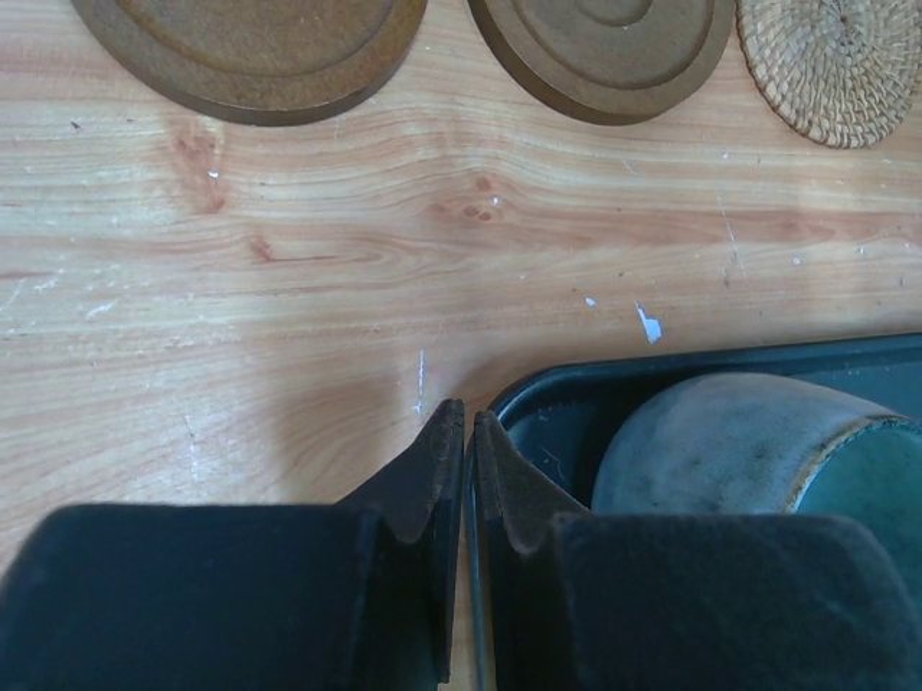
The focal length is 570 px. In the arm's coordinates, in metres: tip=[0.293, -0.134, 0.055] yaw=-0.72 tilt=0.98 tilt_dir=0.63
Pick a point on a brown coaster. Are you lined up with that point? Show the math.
Brown coaster: at (607, 61)
Going straight down, the gripper lands at: (428, 413)
Error right in the image ≈ 0.059 m
Error up in the image ≈ 0.129 m
Image right, in the arm's axes = (cos(yaw), sin(yaw)) = (cos(-0.72), sin(-0.72)) = (0.752, -0.659)
Image up, in the arm's axes = (-sin(yaw), cos(yaw)) = (0.659, 0.752)
Move = error right * image right + error up * image up = 0.059 * (0.752, -0.659) + 0.129 * (0.659, 0.752) = (0.129, 0.058) m
New position = tip + move = (0.293, -0.134) + (0.129, 0.058) = (0.422, -0.076) m
Length of the move = sqrt(0.129^2 + 0.058^2) = 0.141 m
Lined up (within 0.02 m)? 0.141 >= 0.02, so no
